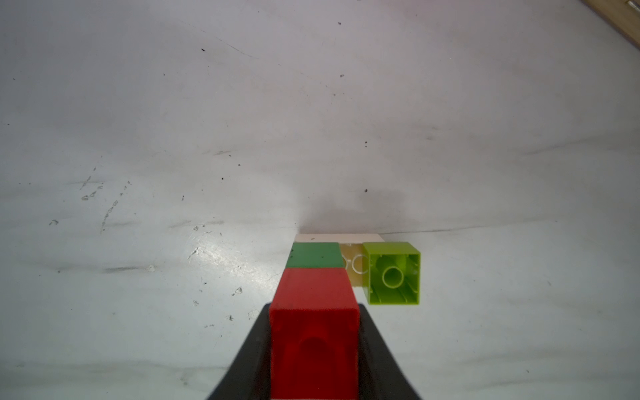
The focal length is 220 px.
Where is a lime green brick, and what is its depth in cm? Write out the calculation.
Pixel: (392, 259)
Edge pixels: (363, 273), (419, 273)
Apparent span = 419 - 363 = 56 px
True span: about 3.4 cm
Depth = focal length * true span / apparent span = 220 * 3.4 / 56 = 13.4 cm
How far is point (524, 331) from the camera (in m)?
0.182
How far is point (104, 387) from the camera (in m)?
0.196
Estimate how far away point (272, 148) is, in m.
0.174
